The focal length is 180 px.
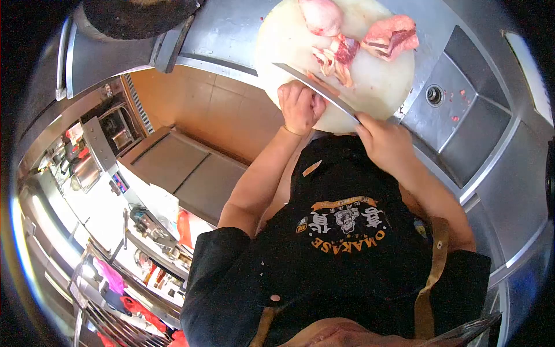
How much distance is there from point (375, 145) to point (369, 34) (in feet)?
0.761

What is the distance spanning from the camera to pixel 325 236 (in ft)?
0.836

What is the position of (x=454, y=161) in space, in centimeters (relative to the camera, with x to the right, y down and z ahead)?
(87.1, -10.1, 62.2)

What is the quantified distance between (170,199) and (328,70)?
121.5cm

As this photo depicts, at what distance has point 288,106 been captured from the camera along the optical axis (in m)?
0.354

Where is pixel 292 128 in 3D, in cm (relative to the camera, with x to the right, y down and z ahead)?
(1.0, -11.6, 38.7)

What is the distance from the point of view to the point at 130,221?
5.904 feet

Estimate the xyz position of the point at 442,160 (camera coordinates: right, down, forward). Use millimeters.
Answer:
(764, -100, 632)

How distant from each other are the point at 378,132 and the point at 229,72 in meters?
0.431

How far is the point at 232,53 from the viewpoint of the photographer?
40.1 cm

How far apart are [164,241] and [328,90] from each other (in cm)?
319.7

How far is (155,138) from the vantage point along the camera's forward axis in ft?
3.977

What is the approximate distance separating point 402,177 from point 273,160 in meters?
0.265

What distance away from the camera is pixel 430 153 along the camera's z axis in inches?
25.19

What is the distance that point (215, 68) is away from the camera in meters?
0.428

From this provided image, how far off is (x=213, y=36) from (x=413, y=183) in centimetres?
64.4

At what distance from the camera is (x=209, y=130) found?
4.400 ft

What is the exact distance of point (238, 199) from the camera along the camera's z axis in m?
0.364
